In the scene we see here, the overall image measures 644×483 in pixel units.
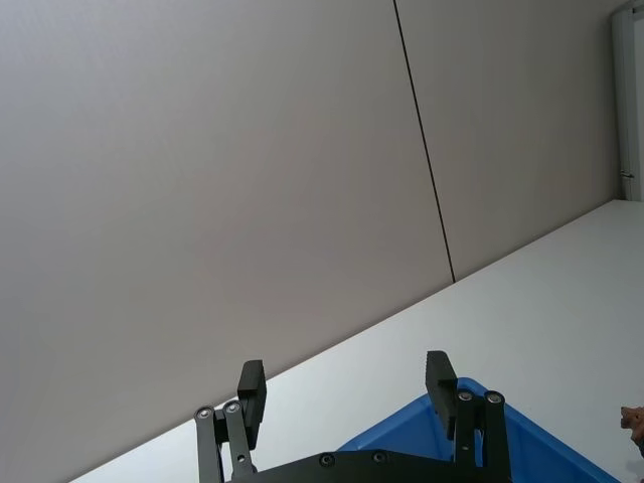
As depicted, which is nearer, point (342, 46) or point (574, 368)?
point (574, 368)

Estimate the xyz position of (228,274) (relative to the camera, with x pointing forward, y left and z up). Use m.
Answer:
(0.513, 0.123, -0.050)

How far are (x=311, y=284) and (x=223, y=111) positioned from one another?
25.7 centimetres

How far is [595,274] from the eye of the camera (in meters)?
0.594

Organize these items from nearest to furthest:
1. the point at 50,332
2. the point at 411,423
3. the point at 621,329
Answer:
the point at 411,423 → the point at 50,332 → the point at 621,329

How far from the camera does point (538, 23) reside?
0.648 metres

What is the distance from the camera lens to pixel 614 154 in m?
0.783

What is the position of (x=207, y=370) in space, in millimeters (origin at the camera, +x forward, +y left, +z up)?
(521, 153, -179)

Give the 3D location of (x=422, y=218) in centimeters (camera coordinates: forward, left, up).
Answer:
(62.4, -15.4, 2.6)

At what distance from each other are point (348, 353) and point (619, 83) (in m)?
0.703

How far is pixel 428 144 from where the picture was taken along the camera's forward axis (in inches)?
23.82

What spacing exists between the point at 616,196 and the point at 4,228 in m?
1.024

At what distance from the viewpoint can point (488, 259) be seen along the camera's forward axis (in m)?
0.701

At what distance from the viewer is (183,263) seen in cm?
49.0

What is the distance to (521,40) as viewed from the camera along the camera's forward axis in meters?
0.641

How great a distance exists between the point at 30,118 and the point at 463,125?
0.572 metres

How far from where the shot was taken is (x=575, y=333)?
19.24 inches

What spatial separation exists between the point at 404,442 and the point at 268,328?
0.260m

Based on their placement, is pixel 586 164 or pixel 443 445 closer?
pixel 443 445

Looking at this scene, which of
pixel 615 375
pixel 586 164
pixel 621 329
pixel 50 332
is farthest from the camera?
pixel 586 164

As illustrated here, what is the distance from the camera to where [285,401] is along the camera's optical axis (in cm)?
51.0

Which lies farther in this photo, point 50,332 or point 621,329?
point 621,329

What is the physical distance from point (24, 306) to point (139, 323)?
118 millimetres
